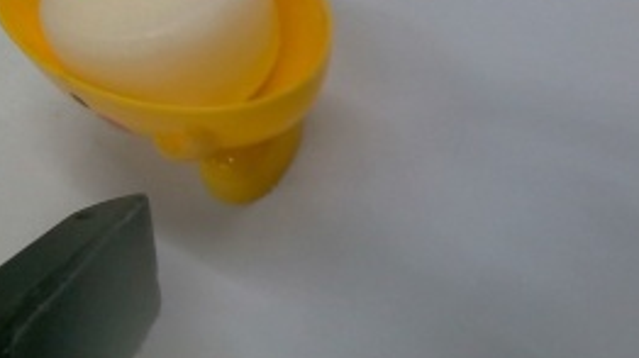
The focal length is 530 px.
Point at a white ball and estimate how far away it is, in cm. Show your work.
Location: (154, 6)
Edges: (40, 10), (274, 10)
Size in the image = 274 - 40 = 234 px
Real size: about 6.7 cm
Depth = focal length * real size / size in the image = 530 * 6.7 / 234 = 15.2 cm
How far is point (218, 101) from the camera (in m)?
0.15
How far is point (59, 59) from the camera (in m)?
0.15
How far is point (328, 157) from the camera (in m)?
0.19
